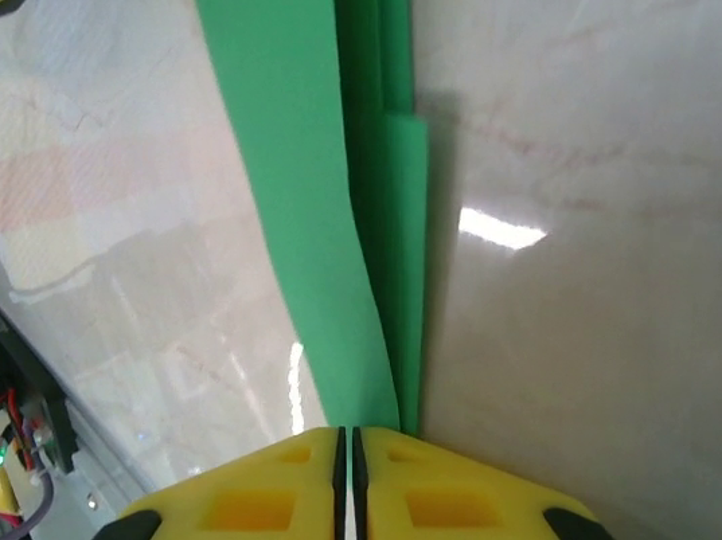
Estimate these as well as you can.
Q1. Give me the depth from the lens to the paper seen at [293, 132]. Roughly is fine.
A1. 80 millimetres.

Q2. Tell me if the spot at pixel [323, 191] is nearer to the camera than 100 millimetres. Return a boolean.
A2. True

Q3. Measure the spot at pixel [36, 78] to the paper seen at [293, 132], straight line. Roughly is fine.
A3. Straight line: 127 millimetres.

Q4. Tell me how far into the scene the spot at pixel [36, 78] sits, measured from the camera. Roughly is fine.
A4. Its depth is about 159 millimetres.

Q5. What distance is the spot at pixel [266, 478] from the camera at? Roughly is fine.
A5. I'd say 71 millimetres.

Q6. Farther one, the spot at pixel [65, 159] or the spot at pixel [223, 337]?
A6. That would be the spot at pixel [65, 159].

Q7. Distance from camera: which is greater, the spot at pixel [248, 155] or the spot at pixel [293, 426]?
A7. The spot at pixel [293, 426] is further.

